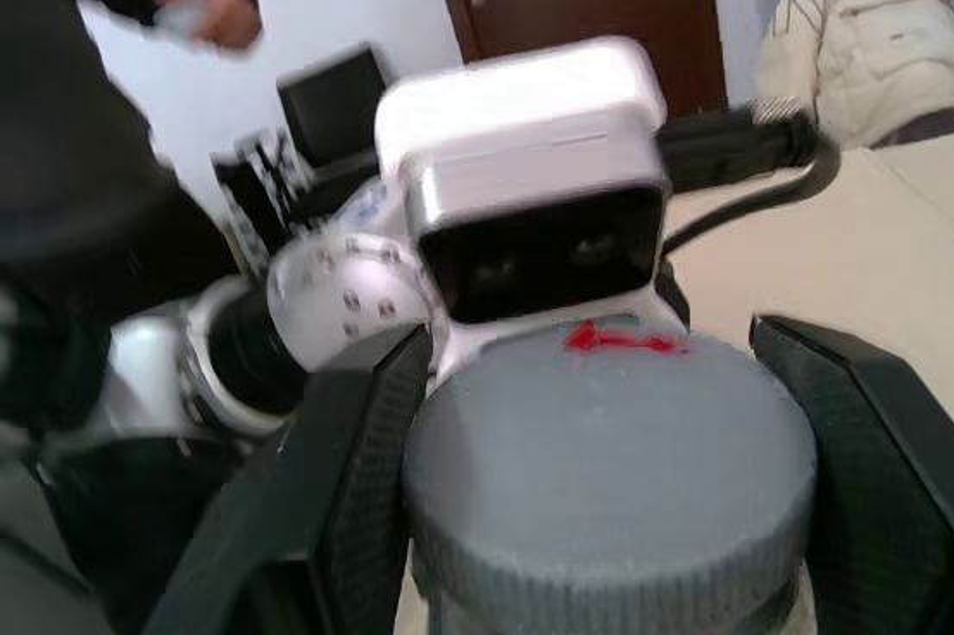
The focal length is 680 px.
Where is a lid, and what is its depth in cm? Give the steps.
Position in the image: (611, 475)
Endpoints: (406, 484), (813, 484)
Size in the image = 813 - 406 = 407 px
Real size ~ 4.3 cm
Distance = focal length * real size / size in the image = 680 * 4.3 / 407 = 7.2 cm
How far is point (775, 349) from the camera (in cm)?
10.2
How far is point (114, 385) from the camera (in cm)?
26.4
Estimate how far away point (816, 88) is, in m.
1.185
